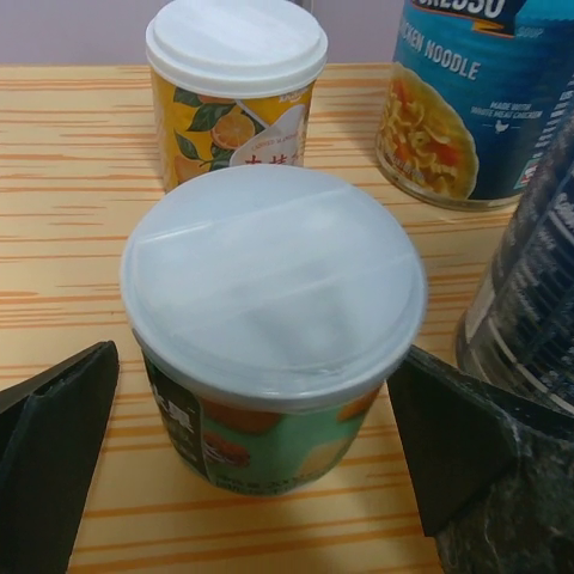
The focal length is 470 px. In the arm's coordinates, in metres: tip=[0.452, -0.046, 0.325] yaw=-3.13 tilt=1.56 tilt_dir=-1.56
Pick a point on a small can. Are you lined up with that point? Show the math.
Small can: at (487, 72)
Spot straight below the gripper: (252, 350)
Gap right in the image ≈ 0.085 m
Gap up in the image ≈ 0.091 m
Image right, in the arm's axes = (cos(yaw), sin(yaw)) = (cos(-3.13), sin(-3.13)) = (-1.000, -0.012)
Image up, in the arm's axes = (-sin(yaw), cos(yaw)) = (0.012, -1.000)
Move = gap right × image right + gap up × image up = 0.085 × (-1.000, -0.012) + 0.091 × (0.012, -1.000) = (-0.084, -0.092) m
Target = tip + move = (0.452, -0.046) + (-0.084, -0.092) = (0.368, -0.138) m
Distance to move = √((-0.084)² + (-0.092)²) = 0.125 m
Lined up (within 0.02 m)? 0.125 ≥ 0.02, so no
